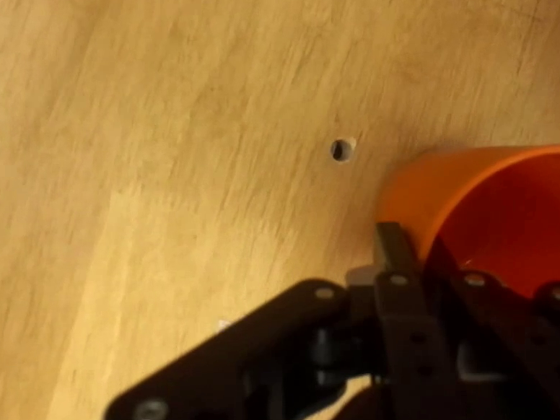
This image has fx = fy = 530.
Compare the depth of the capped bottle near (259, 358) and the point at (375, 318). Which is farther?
no capped bottle in view
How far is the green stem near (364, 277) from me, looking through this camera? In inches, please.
not in this picture
what depth is the cup near (554, 208) at
In inches, please.
7.6 inches
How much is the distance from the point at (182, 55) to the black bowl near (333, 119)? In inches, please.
not in the image
